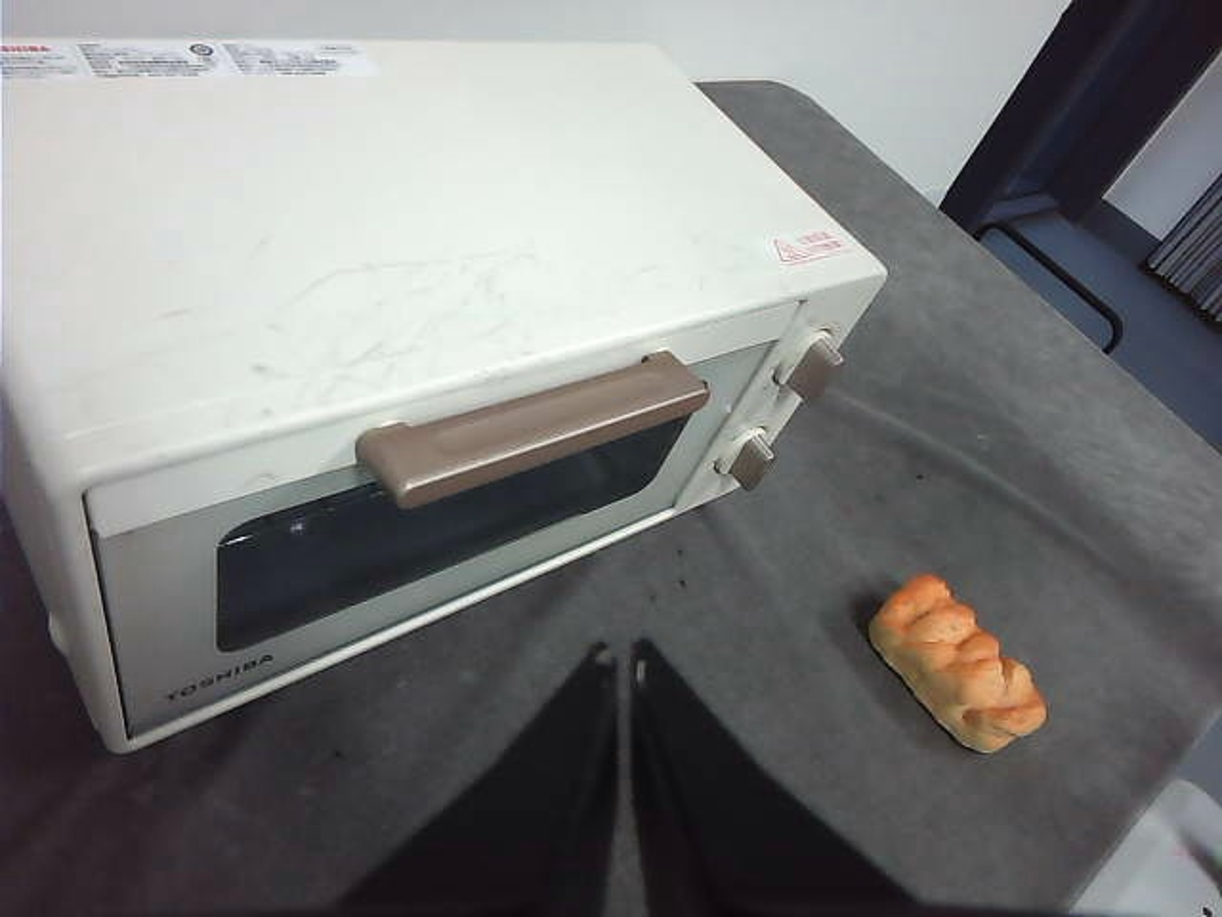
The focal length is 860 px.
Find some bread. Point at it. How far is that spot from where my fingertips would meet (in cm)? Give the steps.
Where the fingertips would meet: at (632, 667), depth ≈ 12.3 cm
Bread: at (955, 661), depth ≈ 50.1 cm
Forward = object depth - fingertip depth = 50.1 - 12.3 = 37.8 cm
Right of the fingertips ≈ 18.9 cm
Down from the fingertips ≈ 8.7 cm
Straight-line distance = sqrt(forward^2 + right^2 + down^2) = sqrt(37.8^2 + 18.9^2 + 8.7^2) = 43.1 cm
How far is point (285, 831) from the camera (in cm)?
36.6
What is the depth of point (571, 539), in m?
0.461
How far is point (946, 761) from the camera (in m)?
0.506
